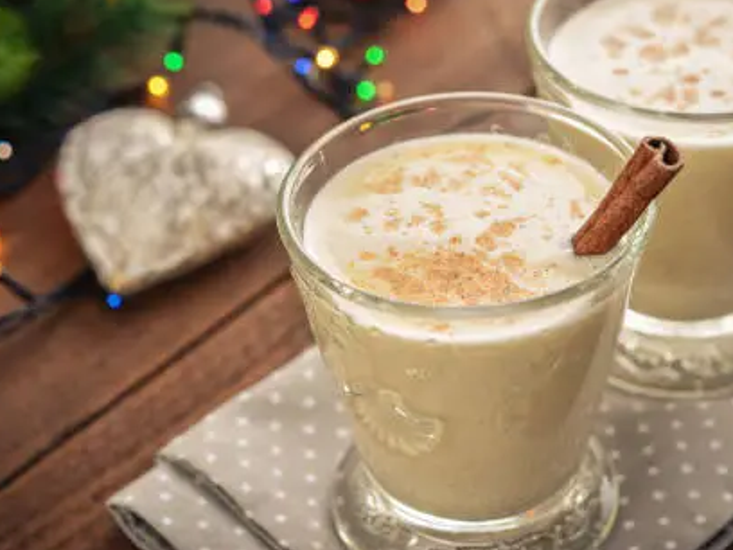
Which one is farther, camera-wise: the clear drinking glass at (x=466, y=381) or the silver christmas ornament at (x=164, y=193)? silver christmas ornament
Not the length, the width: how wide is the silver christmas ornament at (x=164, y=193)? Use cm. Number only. 6.3
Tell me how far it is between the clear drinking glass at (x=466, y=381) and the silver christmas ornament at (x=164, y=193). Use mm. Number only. 157
